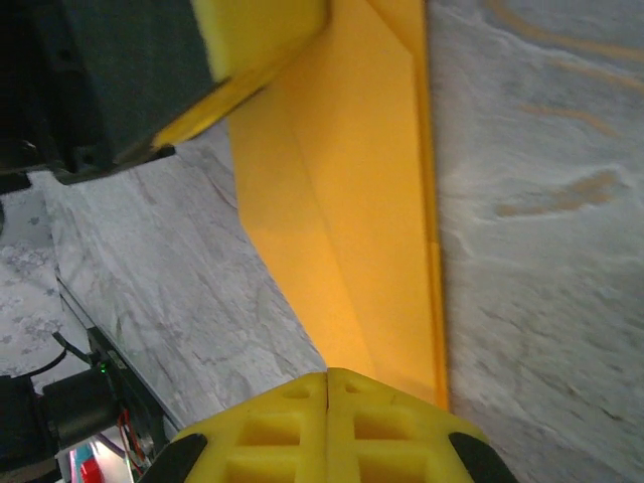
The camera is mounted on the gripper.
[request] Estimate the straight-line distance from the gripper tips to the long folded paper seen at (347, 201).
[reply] Something like 5.6cm.
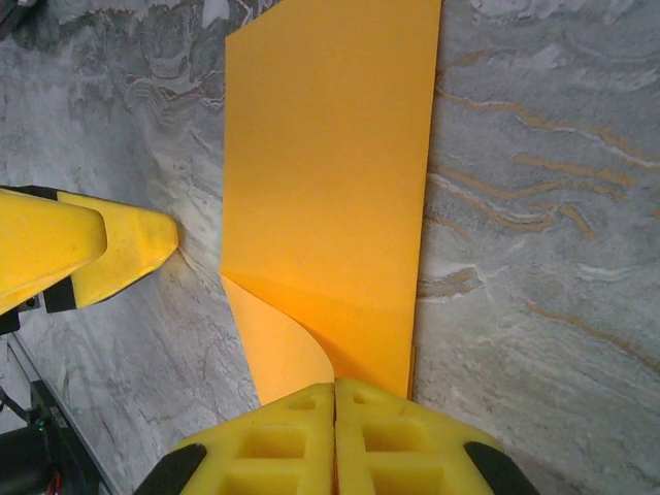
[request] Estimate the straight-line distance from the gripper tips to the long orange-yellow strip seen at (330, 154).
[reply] Something like 7.2cm.
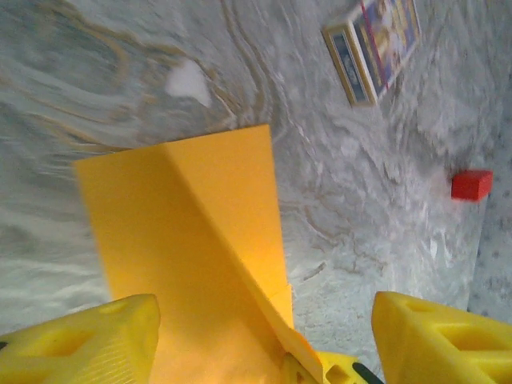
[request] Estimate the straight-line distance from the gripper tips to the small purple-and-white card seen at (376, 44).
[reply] Something like 18.4cm.
